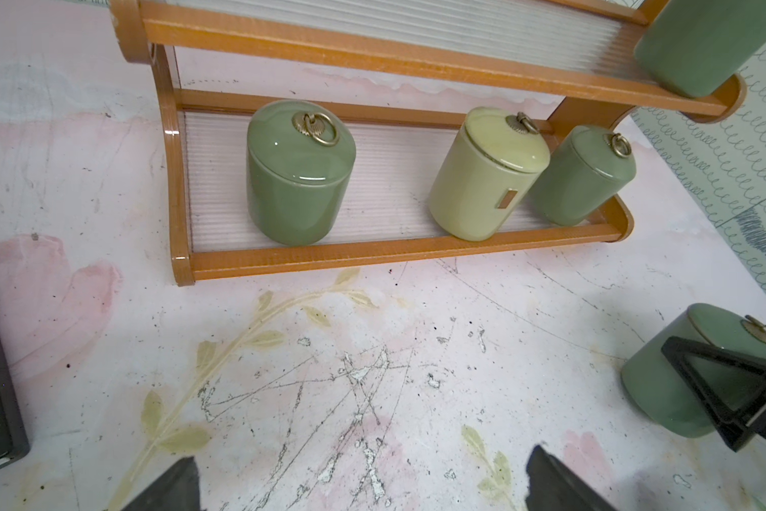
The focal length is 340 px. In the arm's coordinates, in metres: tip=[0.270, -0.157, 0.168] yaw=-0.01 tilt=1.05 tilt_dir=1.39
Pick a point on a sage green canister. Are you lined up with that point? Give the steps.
Sage green canister: pixel (300, 141)
Spot straight below the gripper: (301, 496)
Error right in the picture: about -0.031 m
Error up in the picture: about 0.181 m
Picture right, in the arm's axes = (cos(yaw), sin(yaw)) = (cos(-0.01), sin(-0.01)) = (1.000, -0.010)
Picture up, in the arm's axes = (-sin(yaw), cos(yaw)) = (0.010, 1.000)
Move = error right * picture right + error up * picture up = -0.031 * (1.000, -0.010) + 0.181 * (0.010, 1.000) = (-0.029, 0.181) m
Goal = tip + move = (0.270, -0.157) + (-0.029, 0.181) = (0.241, 0.024) m
Distance to move = sqrt((-0.029)^2 + 0.181^2) = 0.183 m
Lined up (within 0.02 m)? 0.183 >= 0.02, so no
